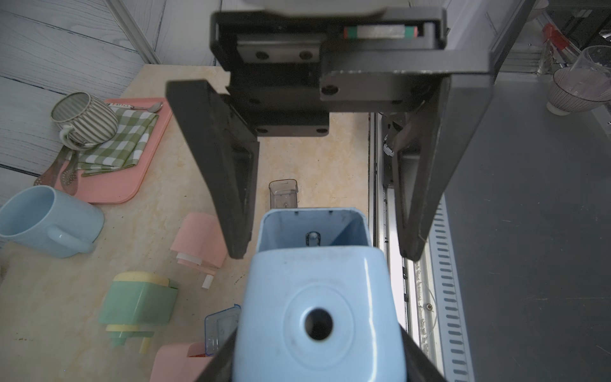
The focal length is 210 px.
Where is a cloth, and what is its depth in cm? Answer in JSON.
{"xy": [115, 155], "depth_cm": 46.4}
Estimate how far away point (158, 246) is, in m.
0.388
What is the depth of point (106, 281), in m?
0.363
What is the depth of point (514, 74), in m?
0.576
